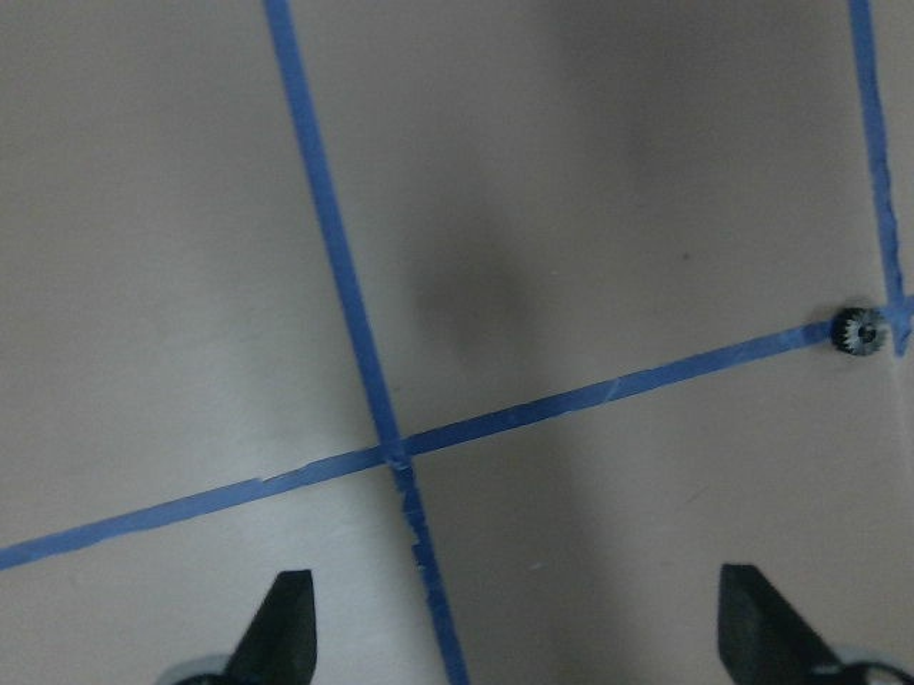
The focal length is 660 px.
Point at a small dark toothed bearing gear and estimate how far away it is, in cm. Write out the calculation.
Location: (859, 328)
Opposite edges: (859, 308), (859, 356)
Span in pixels = 356 - 308 = 48 px
True span ≈ 2.1 cm
Distance from the camera = focal length · true span / span in pixels = 660 · 2.1 / 48 = 28.9 cm
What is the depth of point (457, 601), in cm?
31.0
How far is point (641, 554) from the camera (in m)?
0.310
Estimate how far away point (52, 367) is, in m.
0.287
